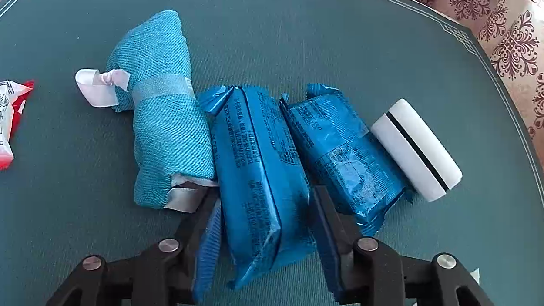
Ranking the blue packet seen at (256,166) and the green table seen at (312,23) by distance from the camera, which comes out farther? the green table
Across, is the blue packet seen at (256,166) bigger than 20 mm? yes
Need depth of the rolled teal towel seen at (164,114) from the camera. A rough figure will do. 116 mm
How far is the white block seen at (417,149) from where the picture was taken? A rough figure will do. 134 mm
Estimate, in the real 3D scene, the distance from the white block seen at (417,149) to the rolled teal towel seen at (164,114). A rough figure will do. 133 mm
